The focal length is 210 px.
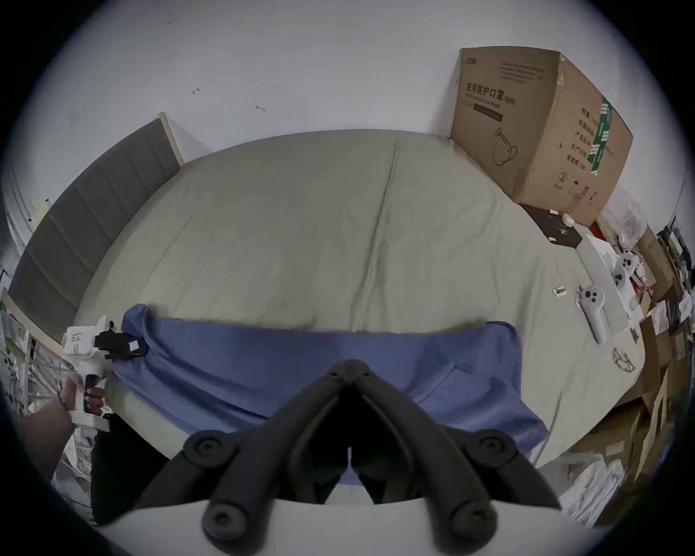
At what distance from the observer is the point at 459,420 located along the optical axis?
0.173 metres

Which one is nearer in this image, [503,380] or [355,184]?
[503,380]

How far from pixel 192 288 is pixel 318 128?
0.921m

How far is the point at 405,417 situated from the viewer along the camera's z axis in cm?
6.1

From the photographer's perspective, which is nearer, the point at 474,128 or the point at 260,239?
the point at 260,239

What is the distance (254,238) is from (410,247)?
28.7 centimetres

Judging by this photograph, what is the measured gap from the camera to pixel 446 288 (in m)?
0.284

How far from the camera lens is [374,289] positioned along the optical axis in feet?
0.944

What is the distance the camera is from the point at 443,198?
0.425 meters

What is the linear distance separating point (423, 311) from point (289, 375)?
190 mm

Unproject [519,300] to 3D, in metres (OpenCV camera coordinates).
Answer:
(0.286, 0.038, 0.263)

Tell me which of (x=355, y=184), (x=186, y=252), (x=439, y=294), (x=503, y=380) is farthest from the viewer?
(x=355, y=184)

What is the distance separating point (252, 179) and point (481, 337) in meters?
0.661

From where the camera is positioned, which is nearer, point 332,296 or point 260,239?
point 332,296

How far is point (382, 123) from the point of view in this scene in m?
0.794

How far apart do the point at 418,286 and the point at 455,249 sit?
11.6cm

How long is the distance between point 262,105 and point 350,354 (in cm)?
111.0

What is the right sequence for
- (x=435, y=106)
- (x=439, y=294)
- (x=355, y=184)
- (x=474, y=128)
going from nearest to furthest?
1. (x=439, y=294)
2. (x=355, y=184)
3. (x=474, y=128)
4. (x=435, y=106)

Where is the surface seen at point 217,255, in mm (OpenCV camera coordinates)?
(-251, -44, 344)

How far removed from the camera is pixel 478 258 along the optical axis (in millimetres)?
316

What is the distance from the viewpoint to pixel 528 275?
11.50 inches

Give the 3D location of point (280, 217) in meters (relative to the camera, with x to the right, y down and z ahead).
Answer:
(-0.138, -0.126, 0.398)

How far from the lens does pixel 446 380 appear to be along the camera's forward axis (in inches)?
8.00
